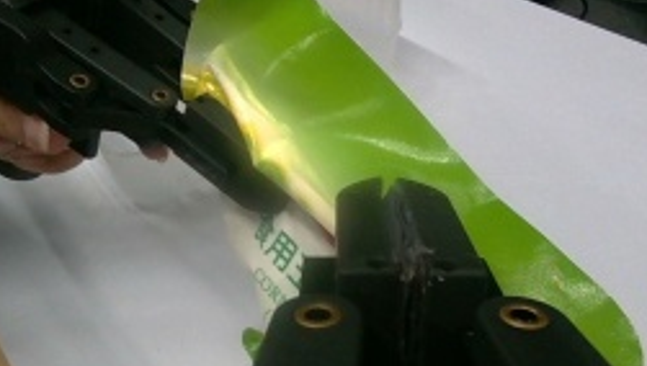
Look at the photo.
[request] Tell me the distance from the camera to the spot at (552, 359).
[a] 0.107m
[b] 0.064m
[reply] b
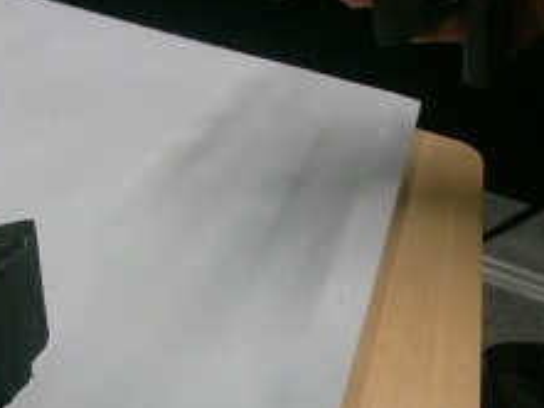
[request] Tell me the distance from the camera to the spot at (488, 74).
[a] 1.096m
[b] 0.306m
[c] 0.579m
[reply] b
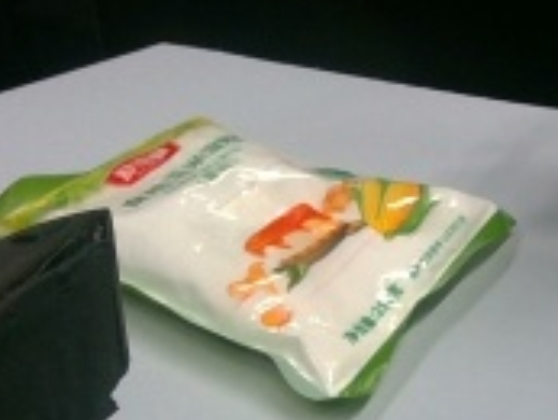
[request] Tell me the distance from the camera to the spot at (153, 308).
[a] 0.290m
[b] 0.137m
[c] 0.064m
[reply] a
